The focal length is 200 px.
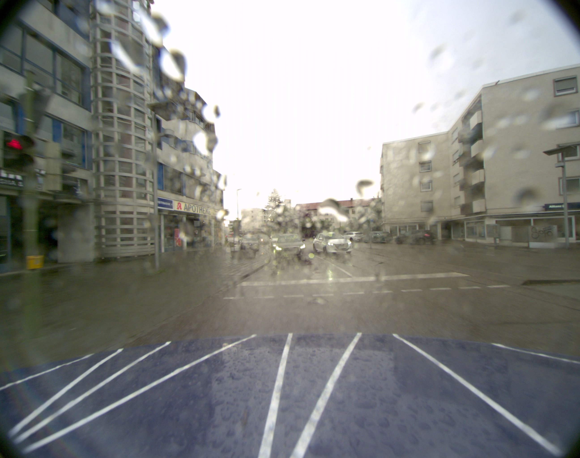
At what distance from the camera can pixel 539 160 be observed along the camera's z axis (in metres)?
17.3

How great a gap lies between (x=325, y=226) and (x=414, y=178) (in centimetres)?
2381

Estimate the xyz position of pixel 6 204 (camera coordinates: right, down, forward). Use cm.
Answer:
(-1118, -103, 799)

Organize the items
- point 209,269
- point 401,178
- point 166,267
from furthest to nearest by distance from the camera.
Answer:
point 401,178
point 166,267
point 209,269

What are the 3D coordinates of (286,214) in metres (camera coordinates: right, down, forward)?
(-1.25, -4.56, 54.54)

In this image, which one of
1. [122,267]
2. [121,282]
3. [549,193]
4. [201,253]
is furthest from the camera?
[549,193]

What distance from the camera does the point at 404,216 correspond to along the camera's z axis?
29183 millimetres

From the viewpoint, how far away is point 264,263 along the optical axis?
10.7 m

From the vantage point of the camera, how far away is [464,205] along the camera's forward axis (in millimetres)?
22515

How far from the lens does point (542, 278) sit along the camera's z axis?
18.7 ft

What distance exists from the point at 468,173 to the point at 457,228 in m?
7.52

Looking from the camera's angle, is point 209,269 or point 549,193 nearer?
point 209,269

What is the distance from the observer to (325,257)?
12674 mm

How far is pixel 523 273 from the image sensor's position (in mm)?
6356

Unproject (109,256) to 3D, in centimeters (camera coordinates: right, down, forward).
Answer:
(-939, 131, 1056)

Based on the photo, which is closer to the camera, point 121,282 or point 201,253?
point 121,282

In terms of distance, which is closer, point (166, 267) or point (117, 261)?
point (166, 267)

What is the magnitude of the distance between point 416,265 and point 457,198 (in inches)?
932

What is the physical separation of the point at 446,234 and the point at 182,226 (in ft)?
118

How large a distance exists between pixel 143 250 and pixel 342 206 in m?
61.2

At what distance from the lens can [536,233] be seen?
44.2ft

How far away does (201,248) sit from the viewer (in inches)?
857

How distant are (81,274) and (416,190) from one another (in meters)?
34.0
